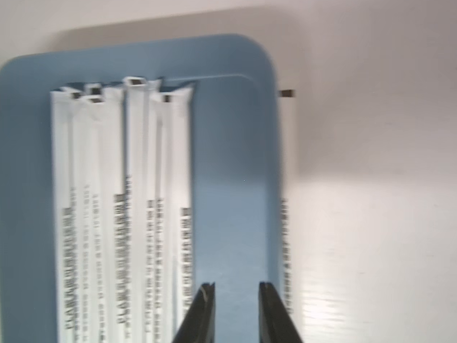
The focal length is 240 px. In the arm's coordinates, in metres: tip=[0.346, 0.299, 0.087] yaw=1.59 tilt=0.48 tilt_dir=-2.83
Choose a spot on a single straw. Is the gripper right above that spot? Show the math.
Single straw: pixel (286, 243)
Where the gripper would land: (246, 236)
Error right in the image ≈ 0.027 m
Error up in the image ≈ -0.003 m
Image right, in the arm's axes = (cos(yaw), sin(yaw)) = (cos(1.59), sin(1.59)) = (-0.019, 1.000)
Image up, in the arm's axes = (-sin(yaw), cos(yaw)) = (-1.000, -0.019)
Move = error right × image right + error up × image up = 0.027 × (-0.019, 1.000) + (-0.003) × (-1.000, -0.019) = (0.002, 0.027) m
New position = tip + move = (0.346, 0.299) + (0.002, 0.027) = (0.348, 0.326) m
Distance to move = √(0.002² + 0.027²) = 0.027 m
Lined up (within 0.02 m)? 0.027 ≥ 0.02, so no
